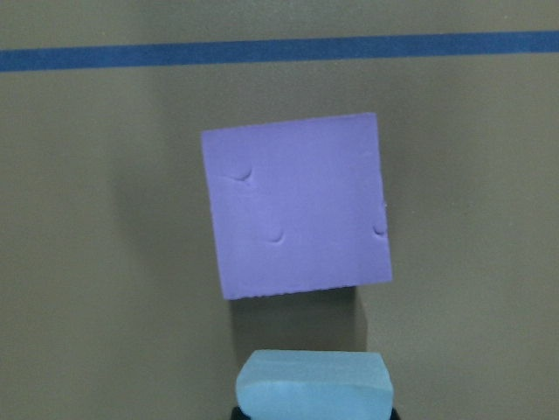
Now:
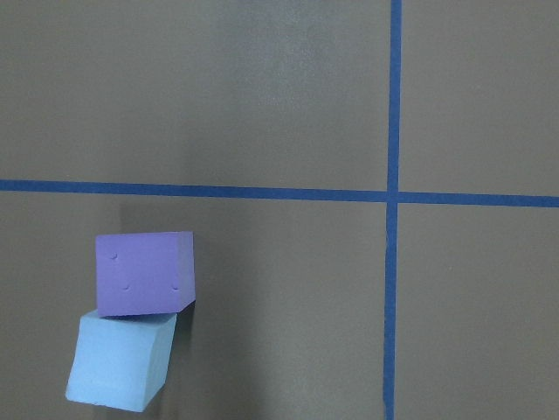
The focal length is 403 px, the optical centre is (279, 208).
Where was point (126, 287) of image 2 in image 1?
[277, 237]
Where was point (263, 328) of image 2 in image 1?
[477, 288]
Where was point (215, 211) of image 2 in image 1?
[386, 84]
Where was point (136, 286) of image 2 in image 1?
[299, 234]
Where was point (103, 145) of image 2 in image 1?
out of view
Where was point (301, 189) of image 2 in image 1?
[546, 31]
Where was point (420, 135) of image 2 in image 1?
out of view
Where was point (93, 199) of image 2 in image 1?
[156, 77]
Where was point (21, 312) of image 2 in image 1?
[56, 291]
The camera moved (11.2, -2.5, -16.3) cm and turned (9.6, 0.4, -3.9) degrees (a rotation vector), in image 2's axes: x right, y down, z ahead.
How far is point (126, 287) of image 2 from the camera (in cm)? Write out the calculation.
In image 1: (277, 237)
Lens distortion: small
With the camera's turn undone = (277, 237) rotated by (-9.6, -0.4, 3.9) degrees = (270, 306)
Parallax in x = 270 − 126 = 144 px
Pixels from centre = 270 − 279 = -9 px
Depth = (focal length × move right − pixels from centre × move ahead) ÷ parallax = (403 × 11.2 − (-9) × (-16.3)) ÷ 144 = (4513.6 − 146.7) ÷ 144 = 4366.9 ÷ 144 = 30.3 cm
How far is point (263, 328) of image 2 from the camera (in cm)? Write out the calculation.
In image 1: (477, 288)
Lens distortion: small
With the camera's turn undone = (477, 288) rotated by (-9.6, -0.4, 3.9) degrees = (475, 375)
Parallax in x = 475 − 263 = 212 px
Pixels from centre = 475 − 279 = 196 px
Depth = (focal length × move right − pixels from centre × move ahead) ÷ parallax = (403 × 11.2 − 196 × (-16.3)) ÷ 212 = (4513.6 − (-3194.8)) ÷ 212 = 7708.4 ÷ 212 = 36.4 cm
